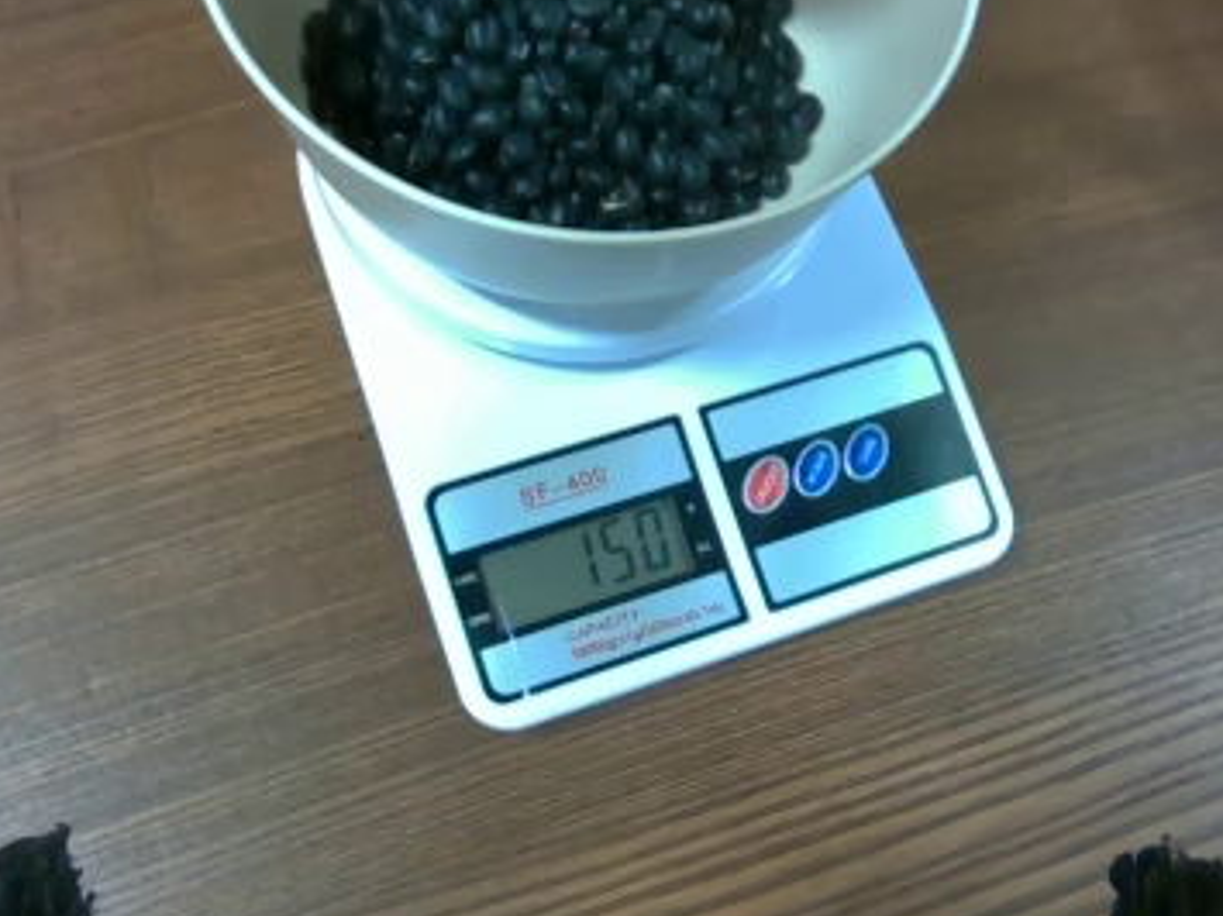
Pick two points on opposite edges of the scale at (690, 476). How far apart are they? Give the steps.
Real span ~ 15.1 cm
Opposite edges: (386, 455), (919, 277)
Span in pixels = sqrt((919 - 386)**2 + (455 - 277)**2) = 562 px
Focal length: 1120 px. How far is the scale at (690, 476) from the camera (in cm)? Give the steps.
Distance from the camera = focal length * real span / span in pixels = 1120 * 15.1 / 562 = 30.1 cm
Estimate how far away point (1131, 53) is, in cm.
36.6
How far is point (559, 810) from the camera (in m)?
0.279
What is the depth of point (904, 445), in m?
0.295
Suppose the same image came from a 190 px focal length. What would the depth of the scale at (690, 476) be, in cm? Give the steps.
Distance from the camera = focal length * real span / span in pixels = 190 * 15.1 / 562 = 5.1 cm
